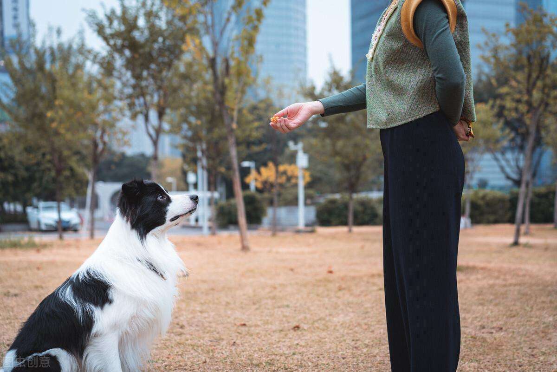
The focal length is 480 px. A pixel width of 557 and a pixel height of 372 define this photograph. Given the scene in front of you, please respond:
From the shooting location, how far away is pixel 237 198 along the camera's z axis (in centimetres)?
1102

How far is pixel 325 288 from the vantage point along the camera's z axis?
6.28 m

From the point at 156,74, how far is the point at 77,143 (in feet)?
13.5

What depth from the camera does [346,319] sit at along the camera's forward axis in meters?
4.56

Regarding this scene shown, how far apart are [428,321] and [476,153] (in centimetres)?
2141

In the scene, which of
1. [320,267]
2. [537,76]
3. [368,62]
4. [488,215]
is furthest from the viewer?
[488,215]

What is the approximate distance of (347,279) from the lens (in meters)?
6.88

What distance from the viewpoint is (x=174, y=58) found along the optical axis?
43.8 feet

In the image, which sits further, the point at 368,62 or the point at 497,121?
the point at 497,121

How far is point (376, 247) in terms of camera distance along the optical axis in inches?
478

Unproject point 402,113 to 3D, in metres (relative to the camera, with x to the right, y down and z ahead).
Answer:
(0.49, -0.29, 1.88)

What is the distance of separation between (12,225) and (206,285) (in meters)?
23.0

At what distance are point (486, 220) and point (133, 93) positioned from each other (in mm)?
18659

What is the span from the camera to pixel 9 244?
1170 cm

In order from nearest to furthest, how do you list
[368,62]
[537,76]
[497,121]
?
[368,62], [537,76], [497,121]

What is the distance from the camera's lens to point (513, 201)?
80.1 feet

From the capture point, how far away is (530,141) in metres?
11.1

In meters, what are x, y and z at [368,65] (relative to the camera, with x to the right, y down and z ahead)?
(0.40, -0.54, 2.12)

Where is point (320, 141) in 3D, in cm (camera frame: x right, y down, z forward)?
(154, -164, 1769)

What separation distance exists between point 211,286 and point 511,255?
22.0ft

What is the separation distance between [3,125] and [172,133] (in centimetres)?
1865

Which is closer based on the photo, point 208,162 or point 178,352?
point 178,352

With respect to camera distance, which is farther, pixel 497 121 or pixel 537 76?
pixel 497 121
